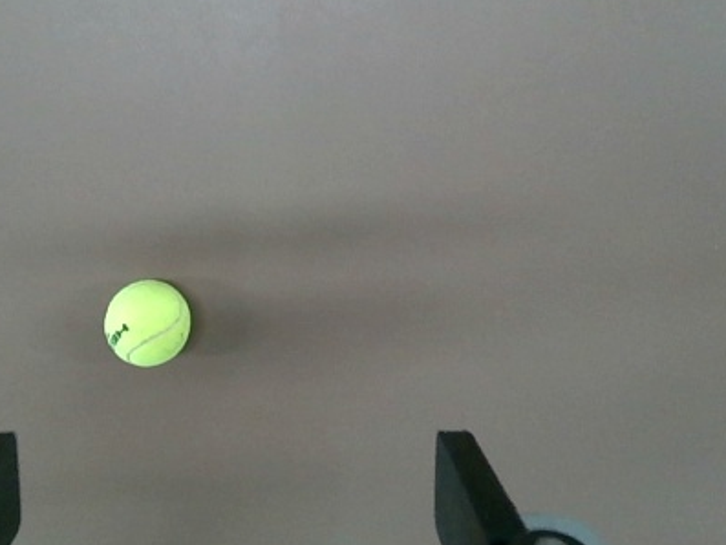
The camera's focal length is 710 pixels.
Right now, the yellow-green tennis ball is 38.4 cm from the gripper tips.
